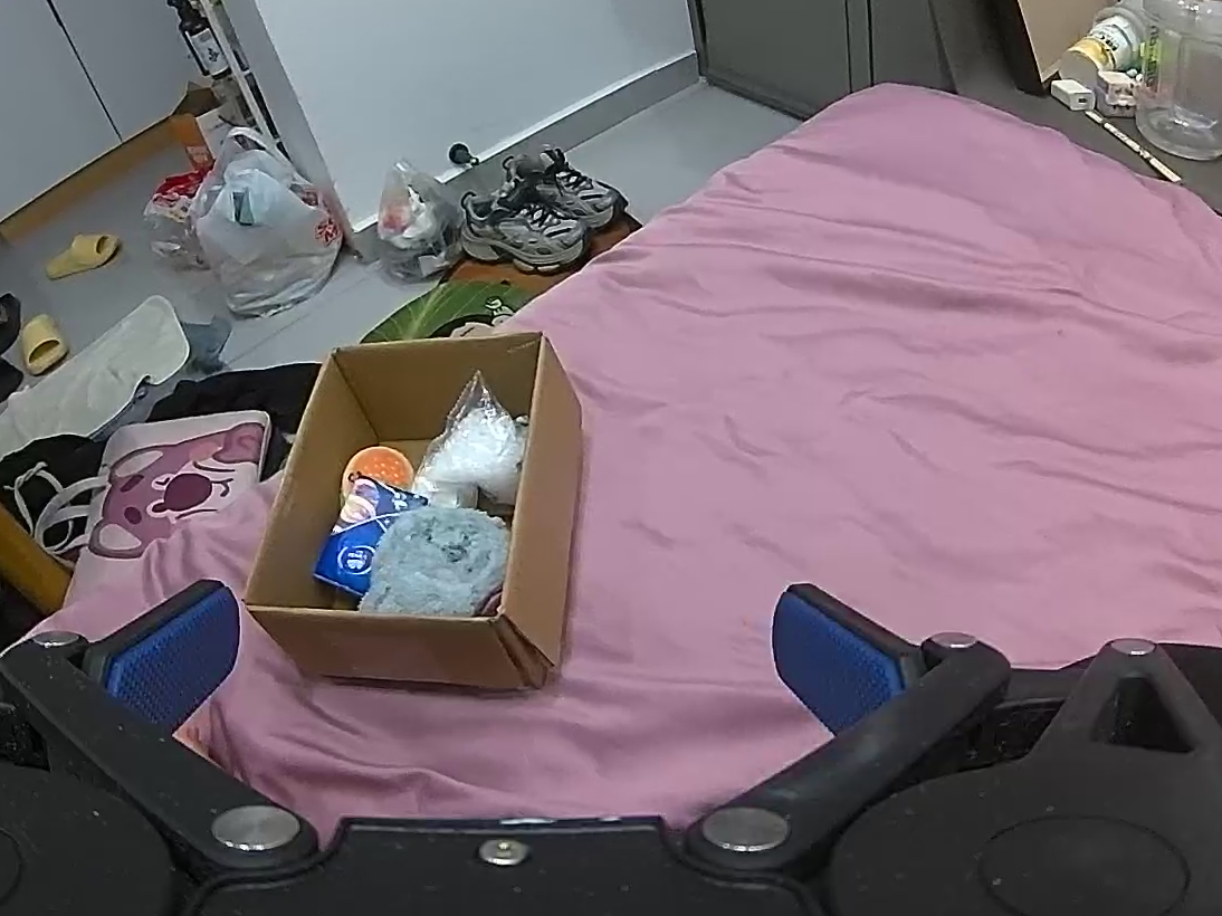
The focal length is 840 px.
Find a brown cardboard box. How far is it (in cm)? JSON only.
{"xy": [407, 640], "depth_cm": 41.4}
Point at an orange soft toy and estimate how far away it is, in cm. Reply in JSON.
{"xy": [373, 465], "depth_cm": 53.8}
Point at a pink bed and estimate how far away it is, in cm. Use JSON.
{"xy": [982, 366], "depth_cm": 50.0}
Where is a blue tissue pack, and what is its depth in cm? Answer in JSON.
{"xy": [351, 551], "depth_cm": 49.1}
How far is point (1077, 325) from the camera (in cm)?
49.2
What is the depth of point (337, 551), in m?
0.49
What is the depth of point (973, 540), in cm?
41.6
